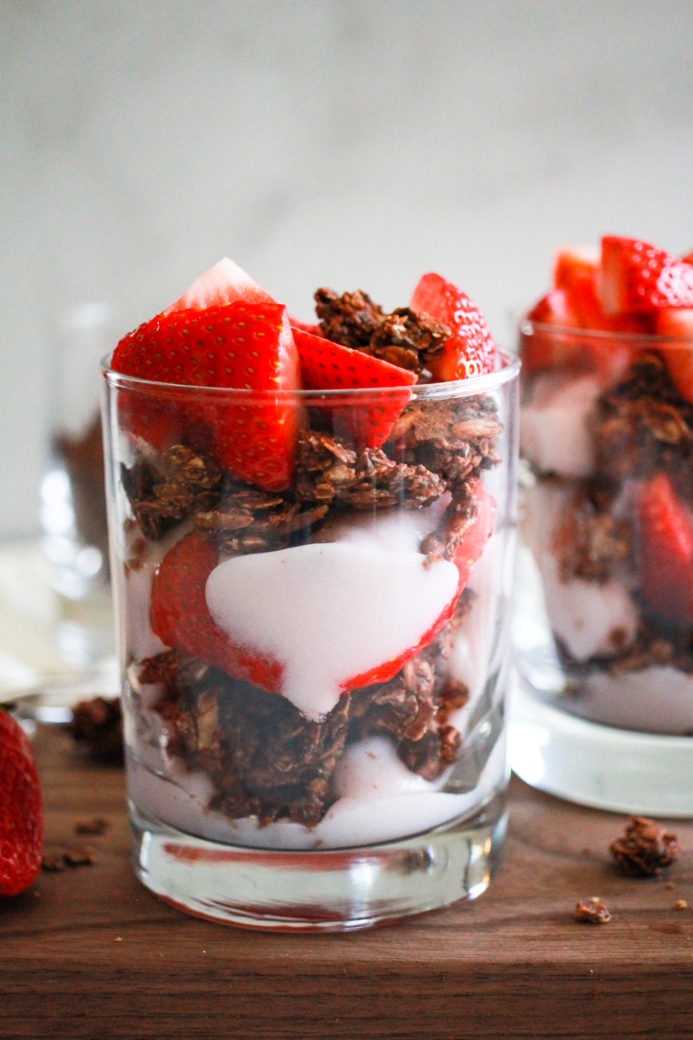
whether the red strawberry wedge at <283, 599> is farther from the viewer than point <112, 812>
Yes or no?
No

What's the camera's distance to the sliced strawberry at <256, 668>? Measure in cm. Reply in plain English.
Measured from the camera, the sliced strawberry at <256, 668> is 28.3cm away.

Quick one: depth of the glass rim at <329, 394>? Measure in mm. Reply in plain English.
From where the picture was taken, the glass rim at <329, 394> is about 273mm away.

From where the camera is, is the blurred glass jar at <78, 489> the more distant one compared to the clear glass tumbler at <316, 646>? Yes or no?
Yes

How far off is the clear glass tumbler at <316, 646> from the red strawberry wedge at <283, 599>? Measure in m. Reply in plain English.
The vector from the red strawberry wedge at <283, 599> to the clear glass tumbler at <316, 646> has a length of 0.010m.

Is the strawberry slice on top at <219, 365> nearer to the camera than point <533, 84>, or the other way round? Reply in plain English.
Of the strawberry slice on top at <219, 365> and point <533, 84>, the one nearer the lens is the strawberry slice on top at <219, 365>.

